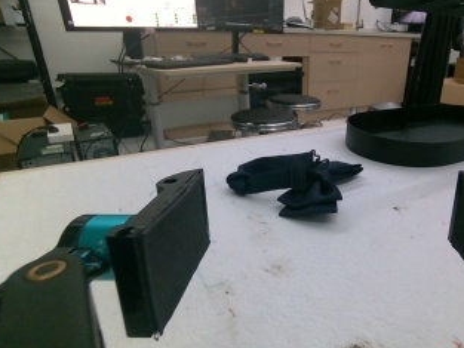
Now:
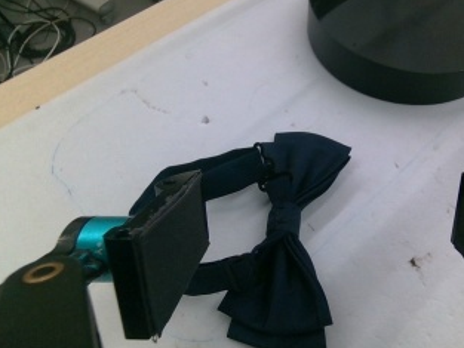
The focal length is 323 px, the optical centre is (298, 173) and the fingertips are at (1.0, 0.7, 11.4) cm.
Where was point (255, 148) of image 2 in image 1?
[311, 153]
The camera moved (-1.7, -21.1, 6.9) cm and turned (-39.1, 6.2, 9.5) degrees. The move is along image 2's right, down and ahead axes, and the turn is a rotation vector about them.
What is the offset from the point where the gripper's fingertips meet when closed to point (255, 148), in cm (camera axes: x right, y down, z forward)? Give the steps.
In image 1: (311, 153)
Lens distortion: small
With the camera's turn undone = (311, 153) rotated by (39.1, -6.2, -9.5) degrees = (245, -123)
Shift in y = -123 - 148 = -271 px
Pixels from centre = -123 - 173 = -296 px
Depth = (focal length * move down - pixels from centre * move ahead) / shift = (323 * (-21.1) - (-296) * 6.9) / (-271) = (-6815.3 - (-2042.4)) / (-271) = -4772.9 / (-271) = 17.6 cm
Right of the camera = (x - centre x) * depth / focal length = (255 - 298) * 17.6 / 323 = -2.3 cm
Down from the camera = (y - centre y) * depth / focal length = (148 - 173) * 17.6 / 323 = -1.4 cm
Offset = (right, down, depth) - fingertips = (-2.3, -1.4, 17.6) - (1.0, 0.7, 11.4) = (-3.3, -2.1, 6.2) cm
Between the fingers? no
